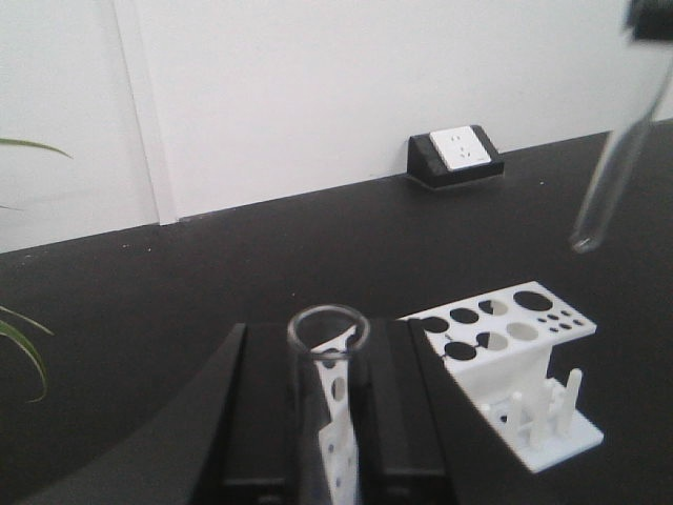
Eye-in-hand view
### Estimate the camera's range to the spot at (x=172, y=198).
The spot at (x=172, y=198) appears at a camera distance of 80.2 cm.

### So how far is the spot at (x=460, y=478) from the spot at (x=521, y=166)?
From the spot at (x=460, y=478) to the spot at (x=521, y=166) it is 96.9 cm.

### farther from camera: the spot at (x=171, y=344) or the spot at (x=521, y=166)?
When the spot at (x=171, y=344) and the spot at (x=521, y=166) are compared by camera distance, the farther is the spot at (x=521, y=166).

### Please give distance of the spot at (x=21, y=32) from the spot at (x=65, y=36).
Measured point to point, the spot at (x=21, y=32) and the spot at (x=65, y=36) are 4.9 cm apart.

